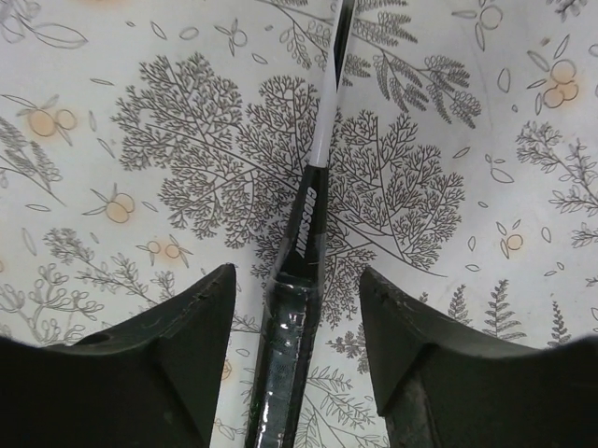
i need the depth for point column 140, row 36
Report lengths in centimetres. Roughly 14.4 cm.
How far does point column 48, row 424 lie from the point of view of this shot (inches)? The depth is 1.8 in.
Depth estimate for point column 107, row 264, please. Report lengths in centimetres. That's 17.4 cm.
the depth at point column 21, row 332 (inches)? Depth: 7.4 in.
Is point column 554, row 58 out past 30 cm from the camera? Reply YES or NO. NO
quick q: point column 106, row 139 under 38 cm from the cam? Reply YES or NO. YES
